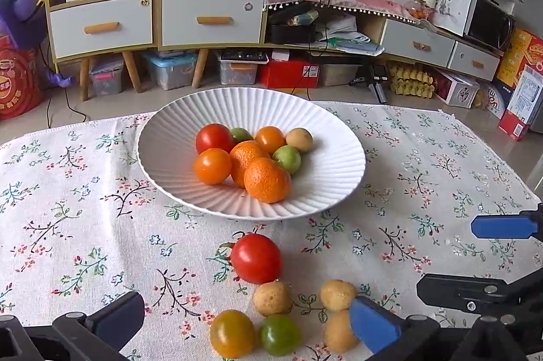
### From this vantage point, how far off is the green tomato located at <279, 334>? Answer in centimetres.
The camera is 18.2 cm from the green tomato located at <279, 334>.

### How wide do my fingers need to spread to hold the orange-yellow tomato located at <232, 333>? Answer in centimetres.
Looks like 2.8 cm.

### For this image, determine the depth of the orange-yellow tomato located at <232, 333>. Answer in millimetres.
Somewhere near 178 mm.

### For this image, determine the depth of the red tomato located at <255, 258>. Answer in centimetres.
Approximately 20.9 cm.

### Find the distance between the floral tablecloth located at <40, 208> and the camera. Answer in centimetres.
Somewhere near 25.7 cm.

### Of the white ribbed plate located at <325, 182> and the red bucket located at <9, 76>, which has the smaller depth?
I'd say the white ribbed plate.

